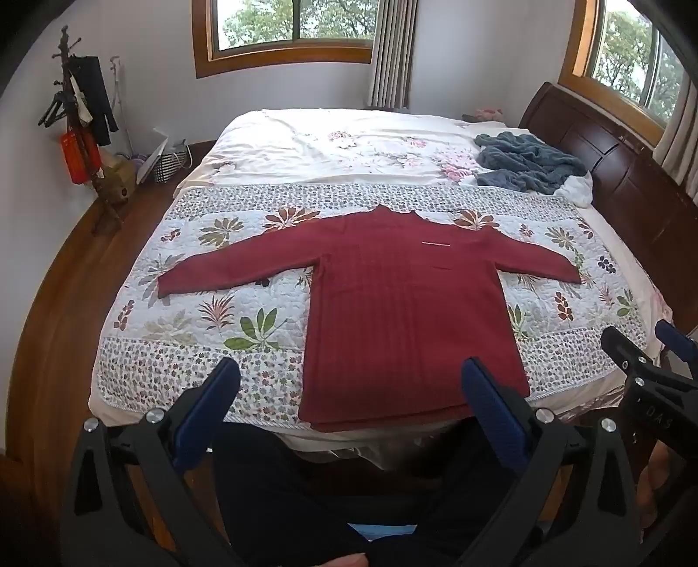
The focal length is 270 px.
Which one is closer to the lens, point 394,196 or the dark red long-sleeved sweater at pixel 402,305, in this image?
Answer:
The dark red long-sleeved sweater at pixel 402,305
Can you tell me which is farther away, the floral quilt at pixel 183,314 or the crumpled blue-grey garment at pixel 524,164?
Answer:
The crumpled blue-grey garment
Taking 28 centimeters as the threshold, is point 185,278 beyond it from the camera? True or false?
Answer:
True
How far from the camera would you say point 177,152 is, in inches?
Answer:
About 64.5 inches
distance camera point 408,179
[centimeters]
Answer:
About 95.9 centimeters
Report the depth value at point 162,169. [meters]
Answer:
About 1.620 meters
